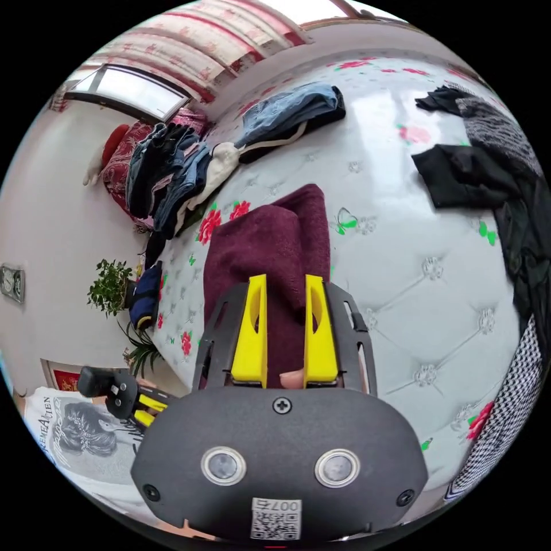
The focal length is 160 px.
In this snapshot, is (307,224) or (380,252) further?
(307,224)

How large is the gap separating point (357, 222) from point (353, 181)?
11.3cm

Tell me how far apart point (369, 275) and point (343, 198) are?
177mm

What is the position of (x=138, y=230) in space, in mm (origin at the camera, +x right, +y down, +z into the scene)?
(-1399, -522, 1301)

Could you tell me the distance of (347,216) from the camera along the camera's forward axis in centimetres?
29.1

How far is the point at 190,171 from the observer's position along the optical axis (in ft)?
1.884

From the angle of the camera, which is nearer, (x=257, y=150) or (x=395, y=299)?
(x=395, y=299)

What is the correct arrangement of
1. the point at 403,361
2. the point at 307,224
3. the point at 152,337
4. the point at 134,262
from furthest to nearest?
the point at 134,262
the point at 152,337
the point at 307,224
the point at 403,361

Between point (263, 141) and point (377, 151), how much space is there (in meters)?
0.420

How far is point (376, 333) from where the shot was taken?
0.219m

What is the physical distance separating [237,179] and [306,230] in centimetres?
47.6

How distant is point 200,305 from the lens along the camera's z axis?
555 millimetres

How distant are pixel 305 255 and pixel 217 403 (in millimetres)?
282

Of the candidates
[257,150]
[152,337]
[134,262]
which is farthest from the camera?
[134,262]

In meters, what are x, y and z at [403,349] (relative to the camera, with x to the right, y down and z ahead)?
(0.200, 0.106, 0.186)

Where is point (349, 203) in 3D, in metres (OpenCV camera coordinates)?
(0.160, -0.160, 0.294)

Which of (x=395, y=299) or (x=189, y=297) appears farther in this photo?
(x=189, y=297)

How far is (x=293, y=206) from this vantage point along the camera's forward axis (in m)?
0.342

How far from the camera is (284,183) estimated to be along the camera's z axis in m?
0.421

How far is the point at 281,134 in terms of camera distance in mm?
440

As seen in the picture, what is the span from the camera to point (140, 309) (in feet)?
2.614

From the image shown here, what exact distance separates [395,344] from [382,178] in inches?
12.73

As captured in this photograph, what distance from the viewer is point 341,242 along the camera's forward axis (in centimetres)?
29.0
